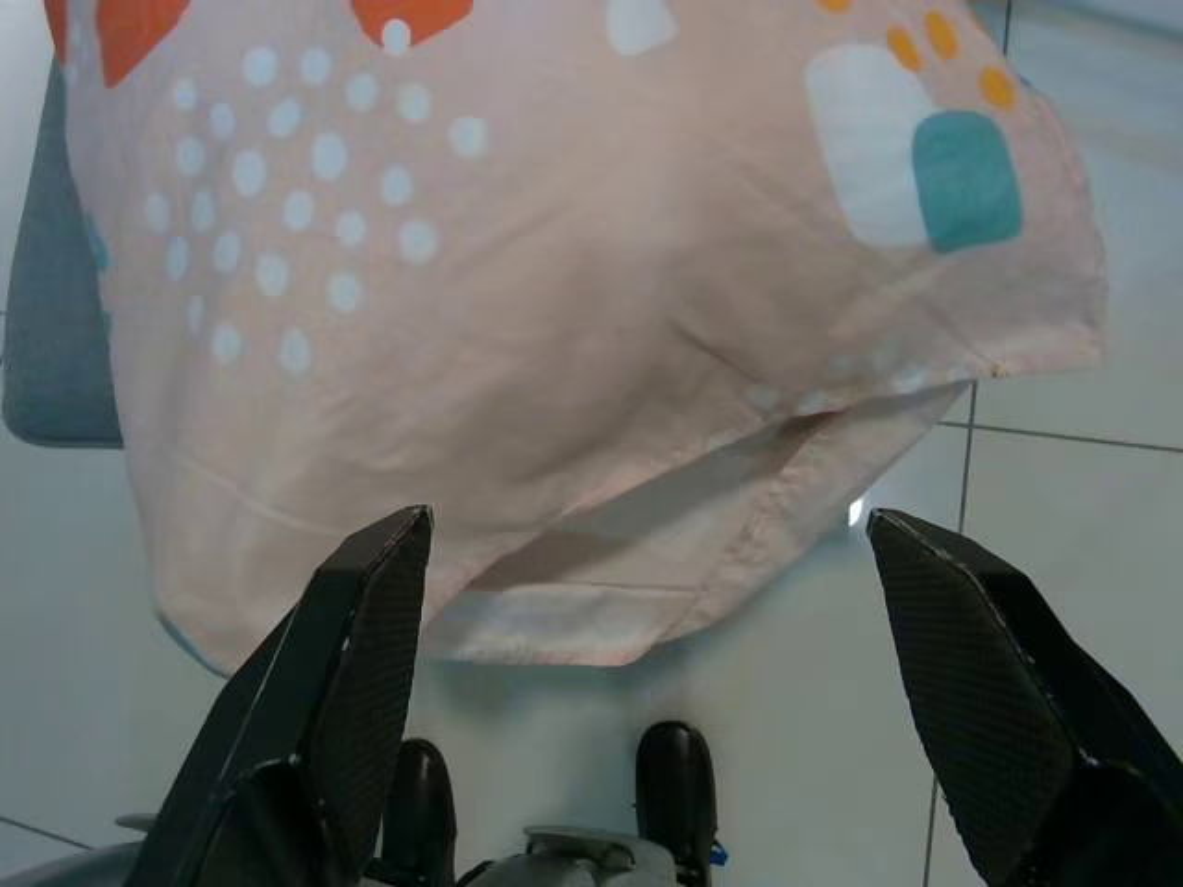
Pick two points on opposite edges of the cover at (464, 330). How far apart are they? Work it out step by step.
Real size ≈ 41.1 cm
Endpoints: (110, 337), (1105, 318)
Size in pixels = sqrt((1105 - 110)^2 + (337 - 318)^2) = 995 px
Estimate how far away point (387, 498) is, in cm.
27.5
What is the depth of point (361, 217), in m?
0.265
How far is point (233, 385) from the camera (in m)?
0.270
